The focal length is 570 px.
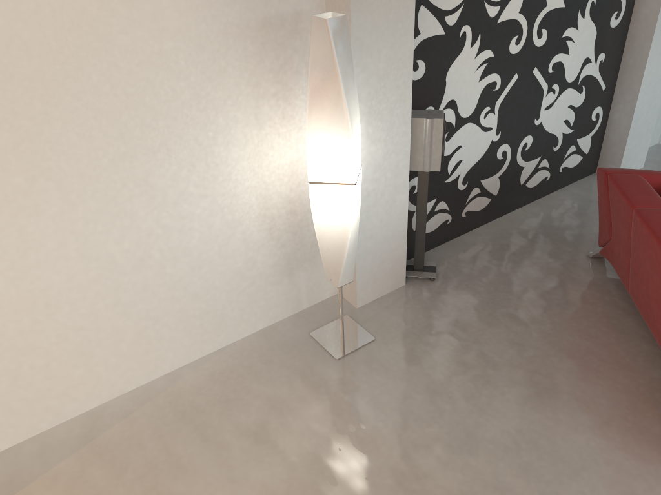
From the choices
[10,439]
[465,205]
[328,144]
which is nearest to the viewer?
[328,144]

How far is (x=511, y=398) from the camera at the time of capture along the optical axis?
2.90 meters

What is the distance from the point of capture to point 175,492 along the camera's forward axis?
2532 mm

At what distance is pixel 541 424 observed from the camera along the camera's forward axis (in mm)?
2759

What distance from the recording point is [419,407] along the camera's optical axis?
2.88m

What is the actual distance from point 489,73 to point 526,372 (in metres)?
1.89

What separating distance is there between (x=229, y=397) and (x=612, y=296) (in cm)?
240

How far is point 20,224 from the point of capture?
2.37m

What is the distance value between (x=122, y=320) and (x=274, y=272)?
2.85ft

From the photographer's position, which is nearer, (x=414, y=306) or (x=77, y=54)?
(x=77, y=54)

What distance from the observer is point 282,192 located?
10.1 feet

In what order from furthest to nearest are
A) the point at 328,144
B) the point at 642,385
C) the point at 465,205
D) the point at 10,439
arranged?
the point at 465,205 > the point at 642,385 > the point at 10,439 > the point at 328,144

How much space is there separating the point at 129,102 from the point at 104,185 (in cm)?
38

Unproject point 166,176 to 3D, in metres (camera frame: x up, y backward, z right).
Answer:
(0.33, -2.66, -0.76)

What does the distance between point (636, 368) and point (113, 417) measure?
8.98 ft

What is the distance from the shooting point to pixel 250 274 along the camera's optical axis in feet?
10.5

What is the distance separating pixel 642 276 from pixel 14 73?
3066mm

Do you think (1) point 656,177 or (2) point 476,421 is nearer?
(2) point 476,421

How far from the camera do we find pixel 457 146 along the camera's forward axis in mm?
3784

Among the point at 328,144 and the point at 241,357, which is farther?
the point at 241,357

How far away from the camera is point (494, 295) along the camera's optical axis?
362 cm

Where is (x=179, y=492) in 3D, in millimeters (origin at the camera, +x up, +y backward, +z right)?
(-1084, -2534, -670)

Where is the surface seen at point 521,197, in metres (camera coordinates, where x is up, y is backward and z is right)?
(0.39, -4.50, 1.50)
